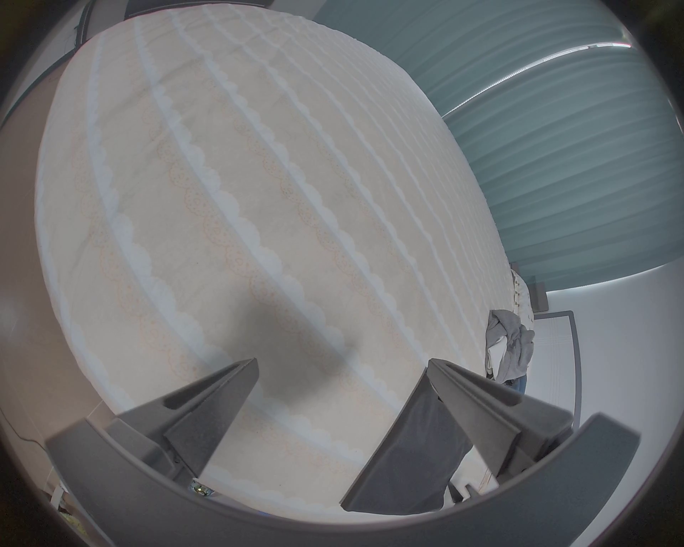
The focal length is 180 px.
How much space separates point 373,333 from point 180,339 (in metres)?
0.170

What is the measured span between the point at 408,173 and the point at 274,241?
0.944 ft

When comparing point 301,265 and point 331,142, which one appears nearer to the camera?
point 301,265

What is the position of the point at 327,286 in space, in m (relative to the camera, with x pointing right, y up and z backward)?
(-0.012, -0.012, -0.168)

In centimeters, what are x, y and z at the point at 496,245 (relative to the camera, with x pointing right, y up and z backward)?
(82.9, 15.0, -79.8)

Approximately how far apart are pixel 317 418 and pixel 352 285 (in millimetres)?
129

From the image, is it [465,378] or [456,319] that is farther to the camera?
[456,319]

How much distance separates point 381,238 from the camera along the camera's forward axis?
22.4 cm

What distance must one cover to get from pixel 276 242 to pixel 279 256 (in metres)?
0.012

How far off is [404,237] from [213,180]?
236mm

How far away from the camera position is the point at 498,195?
105.4 centimetres

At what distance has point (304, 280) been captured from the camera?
155mm

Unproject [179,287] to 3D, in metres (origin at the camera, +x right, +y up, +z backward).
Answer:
(-0.108, -0.010, -0.099)

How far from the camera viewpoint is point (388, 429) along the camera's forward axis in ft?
0.585

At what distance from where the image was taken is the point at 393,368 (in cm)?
19.9

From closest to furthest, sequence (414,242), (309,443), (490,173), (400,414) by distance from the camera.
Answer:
(309,443)
(400,414)
(414,242)
(490,173)

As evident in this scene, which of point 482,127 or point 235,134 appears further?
point 482,127

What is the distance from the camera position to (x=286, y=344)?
0.137 m

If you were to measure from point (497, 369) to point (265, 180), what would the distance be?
0.655 m

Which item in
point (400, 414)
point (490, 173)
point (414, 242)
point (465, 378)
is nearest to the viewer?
point (465, 378)

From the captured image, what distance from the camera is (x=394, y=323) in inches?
8.33

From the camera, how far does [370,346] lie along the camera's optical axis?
0.603ft

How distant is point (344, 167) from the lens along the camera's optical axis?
21.1 centimetres
